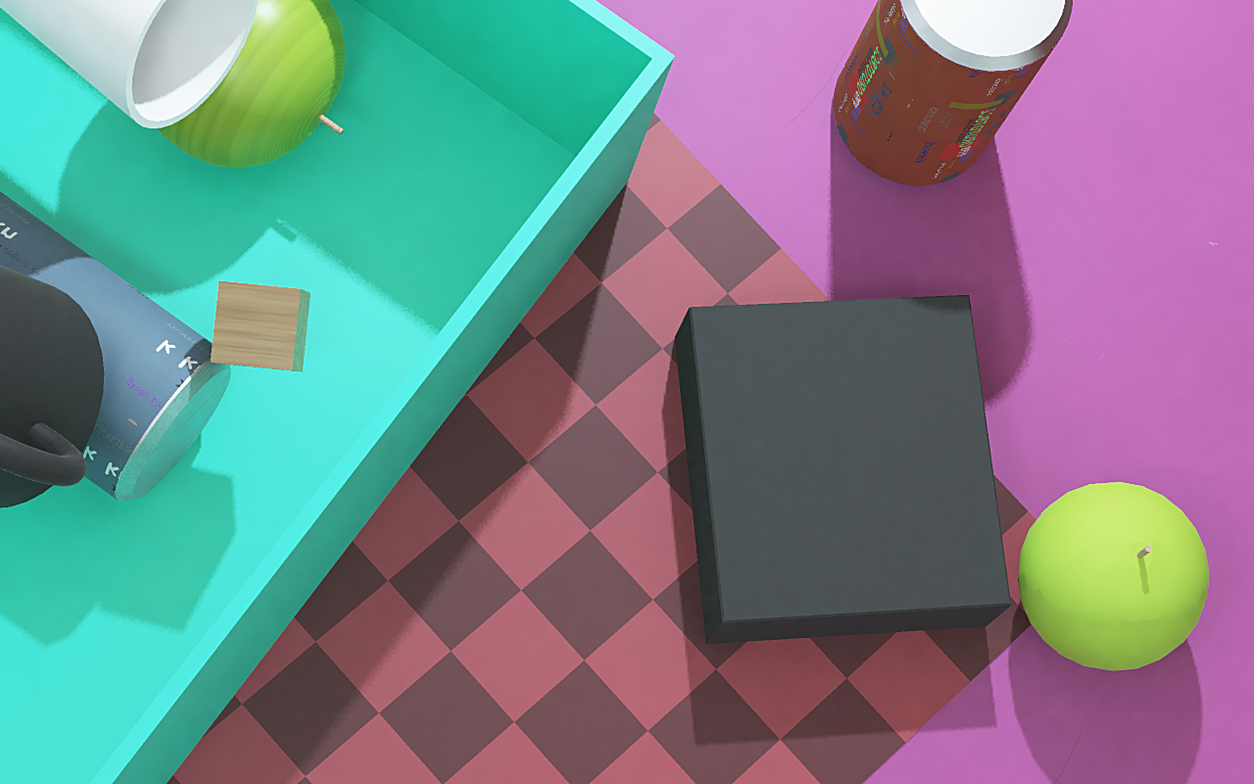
How far does the camera sit from the box seen at column 840, row 468?
a. 120.1 inches b. 23.7 inches c. 40.7 inches d. 69.9 inches
c. 40.7 inches

Guess how far the cube seen at column 261, row 326 is from the lens.
a. 3.9 inches b. 17.8 inches c. 8.3 inches d. 38.2 inches
d. 38.2 inches

Checking: how far is the can seen at column 940, row 81 from my camera right now?
a. 40.1 inches b. 80.2 inches
a. 40.1 inches

I'm checking: the point at column 390, row 168 further than 32 inches from the camera?
a. No b. Yes
b. Yes

Let me know the depth of the point at column 576, row 122.
a. 67.2 inches b. 107.3 inches c. 42.0 inches d. 171.4 inches
c. 42.0 inches

From this vantage point, how far off is the point at column 840, row 26?
a. 25.0 inches b. 14.0 inches c. 44.6 inches d. 7.8 inches
c. 44.6 inches

What's the distance to the point at column 370, row 231 from the camera position?
a. 91.3 inches b. 197.0 inches c. 42.3 inches d. 19.6 inches
c. 42.3 inches

